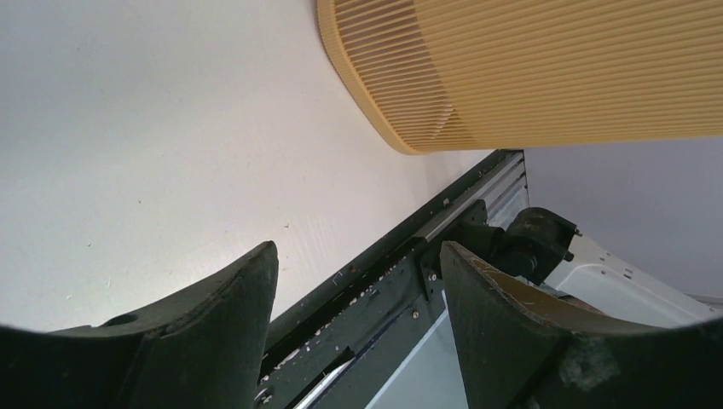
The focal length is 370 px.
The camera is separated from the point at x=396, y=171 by 44.1 centimetres.
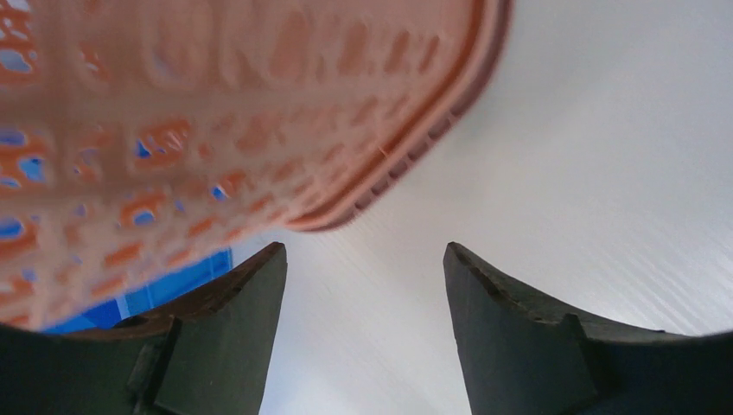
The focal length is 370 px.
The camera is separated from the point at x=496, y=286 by 9.7 centimetres.
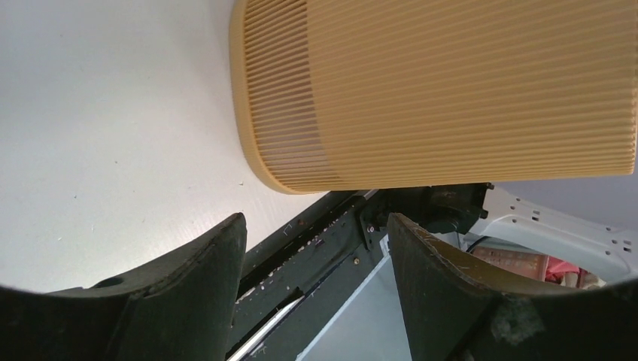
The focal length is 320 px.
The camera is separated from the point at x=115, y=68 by 25.3 centimetres.
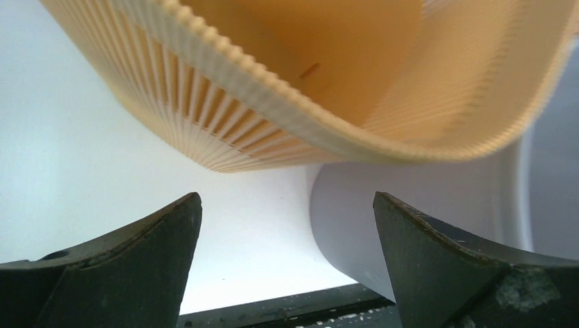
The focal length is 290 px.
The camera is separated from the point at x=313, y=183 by 39.9 centimetres.
